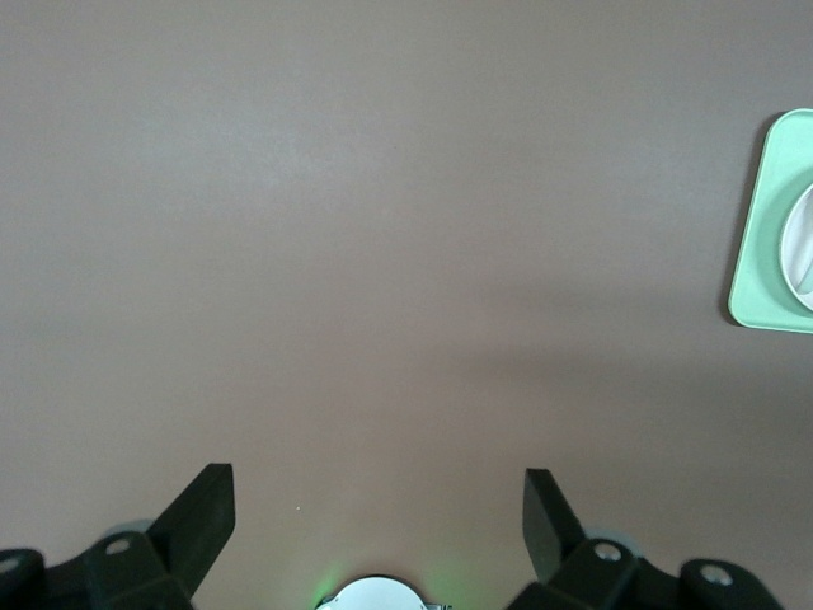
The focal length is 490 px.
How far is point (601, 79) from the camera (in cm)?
58.5
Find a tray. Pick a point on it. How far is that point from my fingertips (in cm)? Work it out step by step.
Where the fingertips would meet: at (379, 496), depth ≈ 16.4 cm
Tray: at (764, 301), depth ≈ 62.5 cm
Ahead = object depth - fingertip depth = 62.5 - 16.4 = 46.1 cm
Right of the fingertips ≈ 46.3 cm
Down from the fingertips ≈ -7.3 cm
Total distance = √(ahead² + right² + down²) = √(46.1² + 46.3² + (-7.3)²) = 65.7 cm
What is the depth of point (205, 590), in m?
0.731
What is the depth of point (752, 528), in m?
0.690
